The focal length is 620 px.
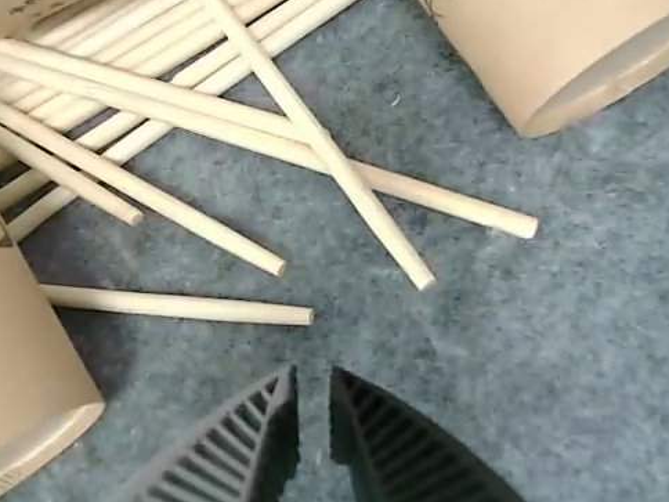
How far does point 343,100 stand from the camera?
0.176 meters

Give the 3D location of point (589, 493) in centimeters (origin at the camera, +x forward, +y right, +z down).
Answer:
(13.5, 5.6, 5.3)

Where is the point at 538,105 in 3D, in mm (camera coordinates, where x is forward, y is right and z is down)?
(127, 41, -29)

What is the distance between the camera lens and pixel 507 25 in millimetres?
126

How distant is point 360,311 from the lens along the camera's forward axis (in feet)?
0.514

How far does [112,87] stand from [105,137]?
0.046ft

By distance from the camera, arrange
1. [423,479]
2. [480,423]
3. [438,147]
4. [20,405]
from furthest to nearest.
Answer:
[438,147], [480,423], [20,405], [423,479]

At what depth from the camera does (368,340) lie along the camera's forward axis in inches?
6.06

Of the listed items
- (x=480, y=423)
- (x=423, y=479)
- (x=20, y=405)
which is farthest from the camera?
(x=480, y=423)

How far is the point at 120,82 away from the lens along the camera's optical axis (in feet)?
0.587

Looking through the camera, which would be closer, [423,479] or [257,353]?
[423,479]

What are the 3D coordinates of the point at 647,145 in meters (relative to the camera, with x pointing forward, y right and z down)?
(0.155, 0.078, -0.026)

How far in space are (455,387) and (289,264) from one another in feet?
0.173

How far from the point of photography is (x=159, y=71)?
7.30 inches

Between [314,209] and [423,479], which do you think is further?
[314,209]

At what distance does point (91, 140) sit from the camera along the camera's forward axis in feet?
0.594

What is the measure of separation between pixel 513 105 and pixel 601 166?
1.47 inches

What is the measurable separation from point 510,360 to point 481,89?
0.239 feet

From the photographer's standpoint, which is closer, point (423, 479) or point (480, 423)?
point (423, 479)

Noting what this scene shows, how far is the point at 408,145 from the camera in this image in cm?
16.8

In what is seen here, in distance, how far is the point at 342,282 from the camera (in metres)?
0.160

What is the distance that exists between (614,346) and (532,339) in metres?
0.018
